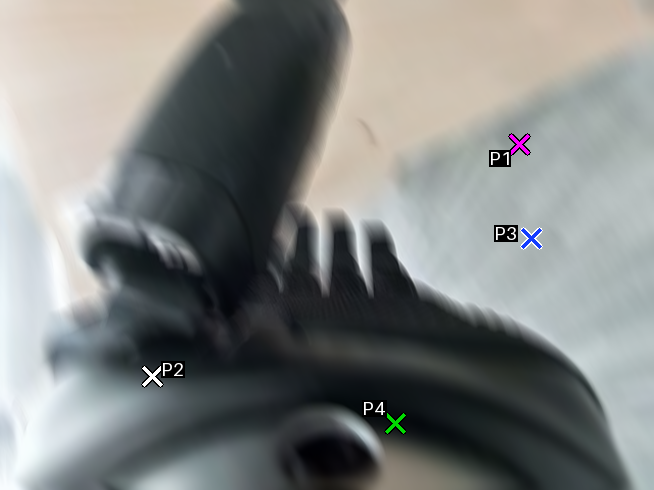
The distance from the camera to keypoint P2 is 5 cm.
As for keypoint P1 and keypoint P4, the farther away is keypoint P1.
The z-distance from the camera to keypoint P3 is 81 cm.
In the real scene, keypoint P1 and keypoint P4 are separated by 87 cm, point to point.
